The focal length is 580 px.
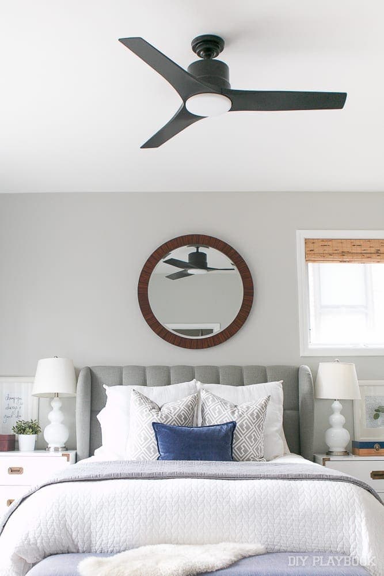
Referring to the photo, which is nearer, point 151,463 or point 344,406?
point 151,463

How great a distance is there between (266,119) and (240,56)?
2.22ft

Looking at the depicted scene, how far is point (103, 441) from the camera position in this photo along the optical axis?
3805 mm

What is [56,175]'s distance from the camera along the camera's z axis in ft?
13.9

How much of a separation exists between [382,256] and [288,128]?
162cm

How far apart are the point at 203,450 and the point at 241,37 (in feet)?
6.93

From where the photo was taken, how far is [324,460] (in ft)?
13.0

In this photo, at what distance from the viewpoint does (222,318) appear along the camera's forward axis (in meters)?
4.39

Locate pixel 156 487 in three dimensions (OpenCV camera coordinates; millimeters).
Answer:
(-150, 838, 2428)

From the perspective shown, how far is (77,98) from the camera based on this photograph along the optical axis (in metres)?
3.08

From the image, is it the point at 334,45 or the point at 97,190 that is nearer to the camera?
the point at 334,45

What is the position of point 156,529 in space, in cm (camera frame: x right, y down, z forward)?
(-14, 96, 230)

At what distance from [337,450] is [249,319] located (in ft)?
3.72

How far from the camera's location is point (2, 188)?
4.47 m

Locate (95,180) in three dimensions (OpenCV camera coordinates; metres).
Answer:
(-0.72, -0.81, 4.33)

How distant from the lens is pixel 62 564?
2.12 metres

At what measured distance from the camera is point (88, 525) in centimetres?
232

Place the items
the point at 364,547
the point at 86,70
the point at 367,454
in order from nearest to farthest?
the point at 364,547 → the point at 86,70 → the point at 367,454

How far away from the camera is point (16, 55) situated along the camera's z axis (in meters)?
2.69

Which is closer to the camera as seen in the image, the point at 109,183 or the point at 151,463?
the point at 151,463

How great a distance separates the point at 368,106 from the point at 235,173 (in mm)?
1231

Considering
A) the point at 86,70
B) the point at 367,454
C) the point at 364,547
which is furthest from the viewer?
the point at 367,454

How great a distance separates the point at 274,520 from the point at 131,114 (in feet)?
7.37
